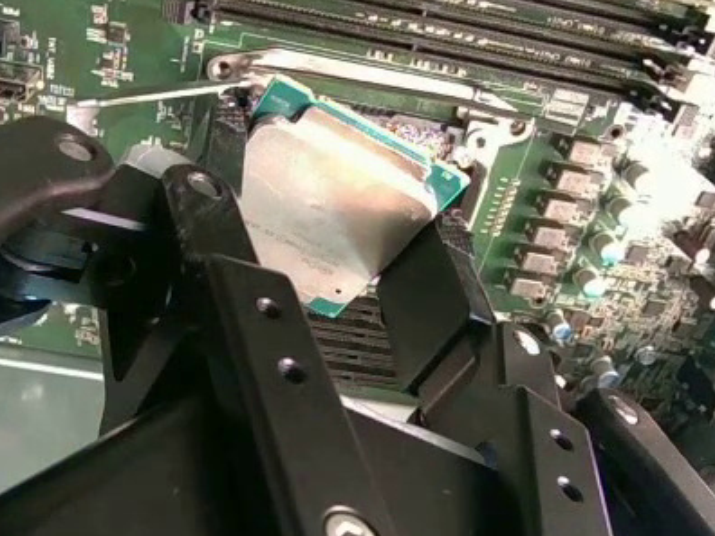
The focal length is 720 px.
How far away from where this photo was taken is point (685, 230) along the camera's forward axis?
25.8cm

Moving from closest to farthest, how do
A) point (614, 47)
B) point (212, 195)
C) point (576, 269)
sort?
point (212, 195), point (614, 47), point (576, 269)

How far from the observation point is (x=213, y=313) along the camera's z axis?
8.7cm

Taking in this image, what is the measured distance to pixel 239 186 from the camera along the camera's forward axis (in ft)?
0.43

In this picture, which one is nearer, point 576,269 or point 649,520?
point 649,520

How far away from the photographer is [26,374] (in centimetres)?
24.8

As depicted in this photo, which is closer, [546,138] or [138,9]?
[138,9]

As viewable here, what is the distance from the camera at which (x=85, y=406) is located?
24.5 centimetres

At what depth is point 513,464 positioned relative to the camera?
9.4 cm

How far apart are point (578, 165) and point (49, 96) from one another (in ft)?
0.55

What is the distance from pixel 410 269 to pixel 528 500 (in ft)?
0.21

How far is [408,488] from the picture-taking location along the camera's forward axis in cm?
8.6

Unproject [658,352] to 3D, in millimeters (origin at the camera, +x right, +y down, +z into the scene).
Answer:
(114, 32, 287)

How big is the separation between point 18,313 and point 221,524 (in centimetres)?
5.7

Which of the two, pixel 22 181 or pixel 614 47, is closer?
pixel 22 181

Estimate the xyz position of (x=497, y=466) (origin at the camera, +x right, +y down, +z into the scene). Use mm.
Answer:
(18, 26, 97)

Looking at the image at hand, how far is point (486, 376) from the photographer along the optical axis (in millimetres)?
117

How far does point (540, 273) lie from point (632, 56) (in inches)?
3.04

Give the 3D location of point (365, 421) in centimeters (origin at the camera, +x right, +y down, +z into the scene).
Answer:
(0.1, 1.9, 9.2)

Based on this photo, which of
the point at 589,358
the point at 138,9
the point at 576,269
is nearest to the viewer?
the point at 138,9

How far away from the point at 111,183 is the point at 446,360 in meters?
0.06

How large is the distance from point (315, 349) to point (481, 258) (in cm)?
17.5

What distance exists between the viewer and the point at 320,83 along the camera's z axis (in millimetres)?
214
